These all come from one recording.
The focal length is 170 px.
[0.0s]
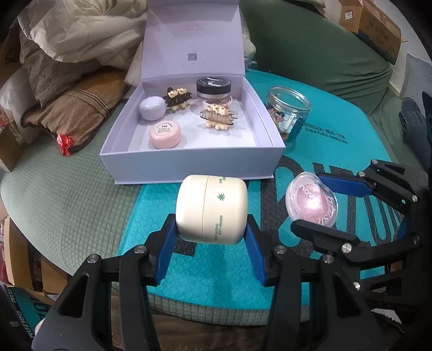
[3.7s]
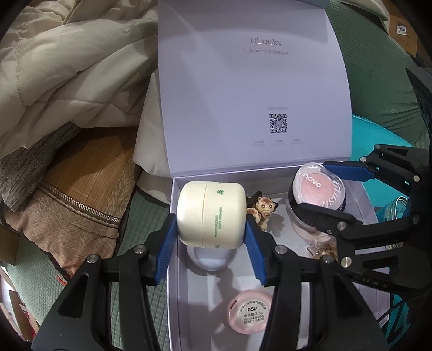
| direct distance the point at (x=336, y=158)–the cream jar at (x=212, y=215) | 15.3cm. |
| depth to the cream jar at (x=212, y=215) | 10.6cm. |
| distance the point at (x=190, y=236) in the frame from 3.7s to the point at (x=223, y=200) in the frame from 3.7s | 3.4cm. |
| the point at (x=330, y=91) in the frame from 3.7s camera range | 12.2cm. |
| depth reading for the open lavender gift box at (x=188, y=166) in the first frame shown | 19.7cm. |
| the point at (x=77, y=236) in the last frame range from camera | 14.4cm. |
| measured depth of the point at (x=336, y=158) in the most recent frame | 14.8cm. |
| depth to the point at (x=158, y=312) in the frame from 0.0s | 13.9cm. |
